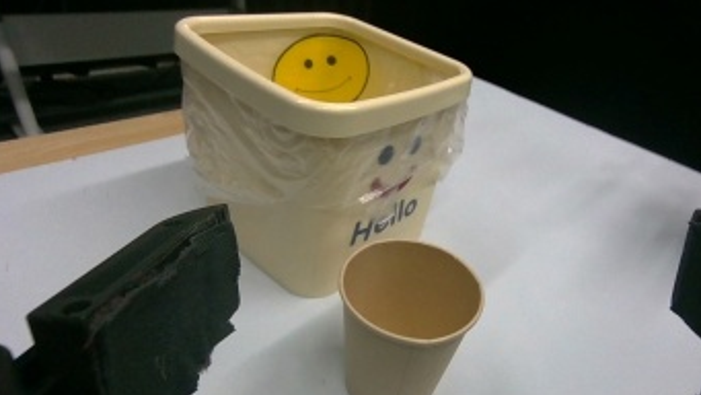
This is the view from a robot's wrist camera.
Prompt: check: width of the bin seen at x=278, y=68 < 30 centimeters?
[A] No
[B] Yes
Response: B

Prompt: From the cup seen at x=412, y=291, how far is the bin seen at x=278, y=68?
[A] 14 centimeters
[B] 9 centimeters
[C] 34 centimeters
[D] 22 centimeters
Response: D

